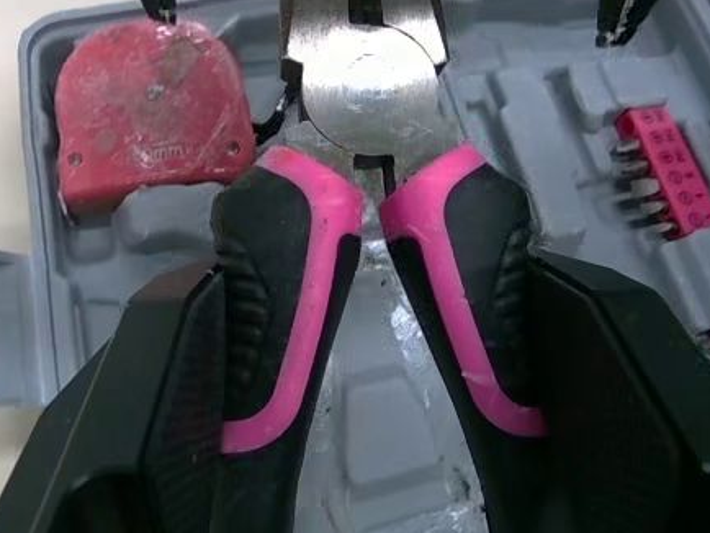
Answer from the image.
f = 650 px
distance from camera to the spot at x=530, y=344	8.7 cm
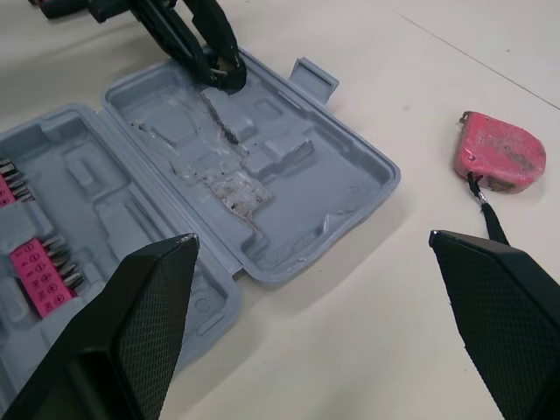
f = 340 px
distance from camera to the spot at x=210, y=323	16.3 cm
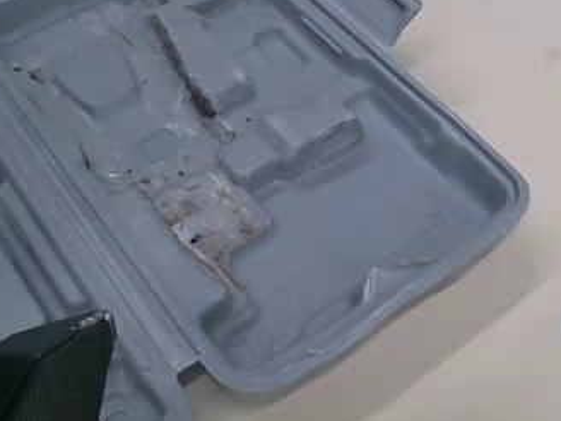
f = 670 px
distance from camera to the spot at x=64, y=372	8.2 cm
